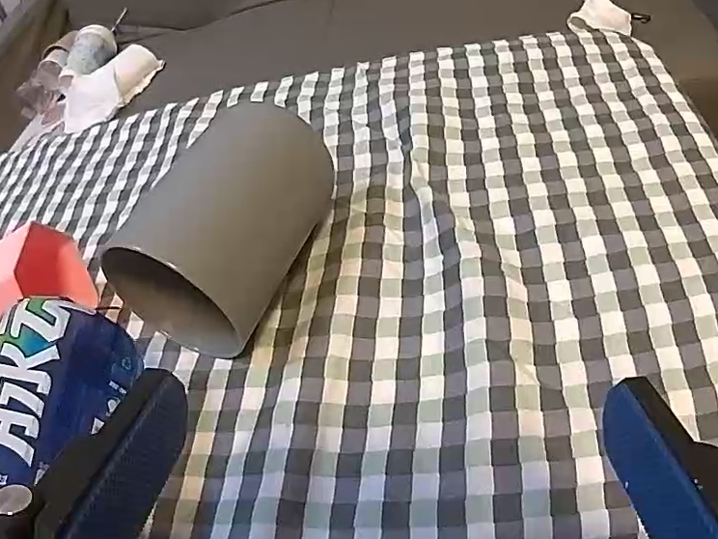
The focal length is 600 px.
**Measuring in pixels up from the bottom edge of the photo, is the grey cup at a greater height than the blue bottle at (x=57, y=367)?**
yes

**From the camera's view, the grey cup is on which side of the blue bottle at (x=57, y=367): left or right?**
right

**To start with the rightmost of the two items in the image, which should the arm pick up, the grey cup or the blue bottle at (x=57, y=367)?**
the grey cup

